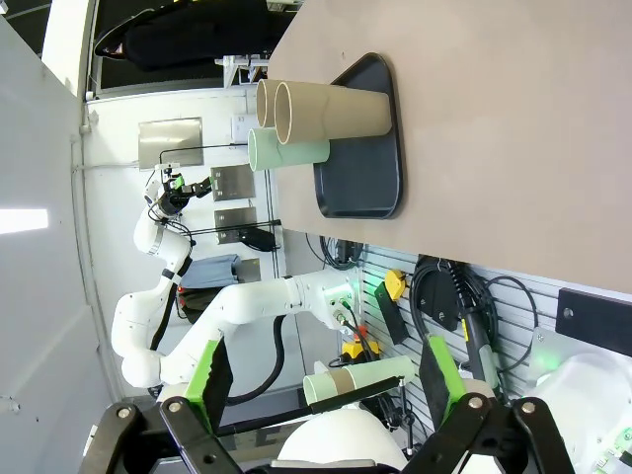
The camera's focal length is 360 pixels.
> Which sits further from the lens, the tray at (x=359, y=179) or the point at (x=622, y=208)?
the tray at (x=359, y=179)
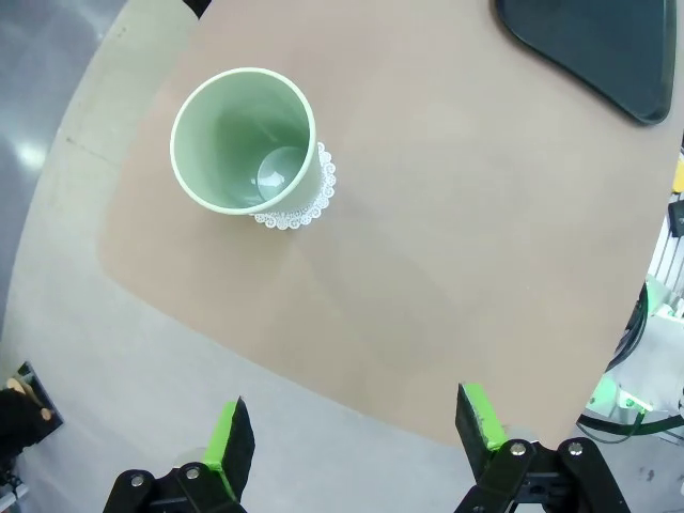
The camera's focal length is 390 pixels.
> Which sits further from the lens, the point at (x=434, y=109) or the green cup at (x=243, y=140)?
the point at (x=434, y=109)
